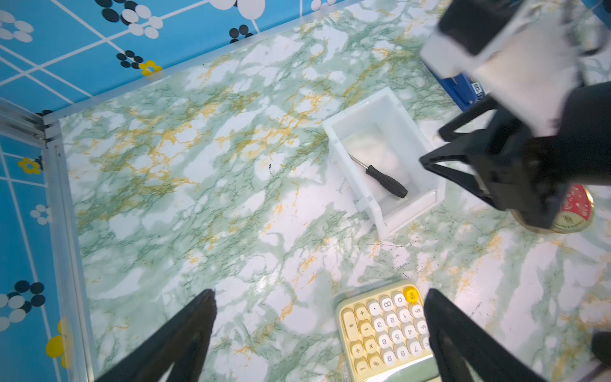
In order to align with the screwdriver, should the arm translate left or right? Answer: Right, judging by the image.
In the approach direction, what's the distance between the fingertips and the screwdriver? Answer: Roughly 0.249 m ahead of the tips.
